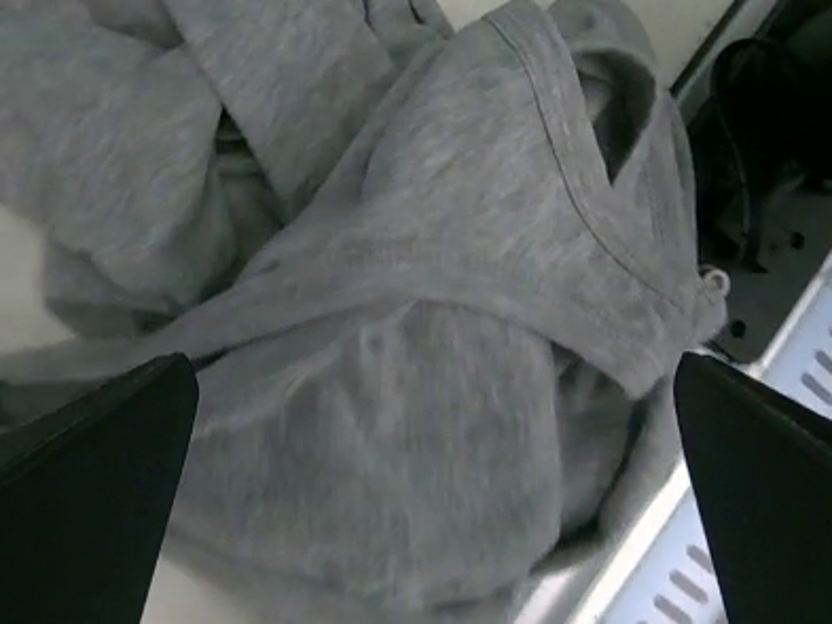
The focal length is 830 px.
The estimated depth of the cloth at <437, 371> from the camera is 22.4 centimeters.
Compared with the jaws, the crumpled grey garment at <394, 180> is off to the left.
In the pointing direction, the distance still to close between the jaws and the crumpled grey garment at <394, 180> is 7.3 centimeters.
